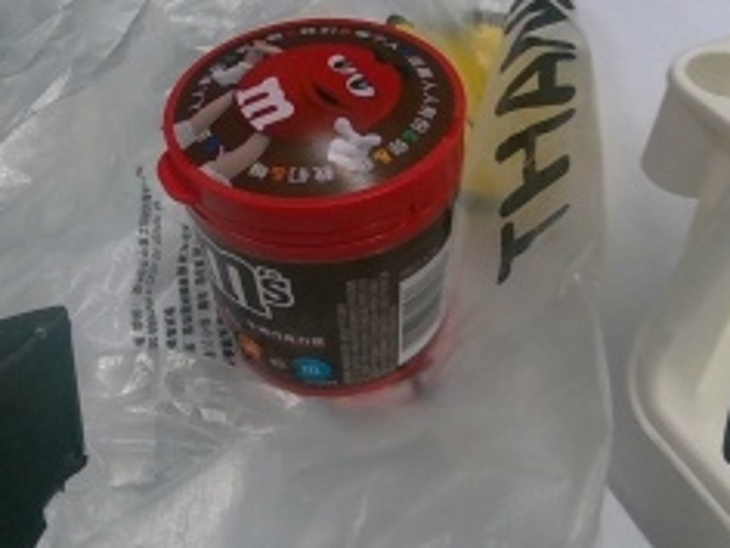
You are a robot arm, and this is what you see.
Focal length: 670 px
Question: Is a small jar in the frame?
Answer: yes

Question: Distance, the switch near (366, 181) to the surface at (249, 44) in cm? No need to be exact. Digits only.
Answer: not in this picture

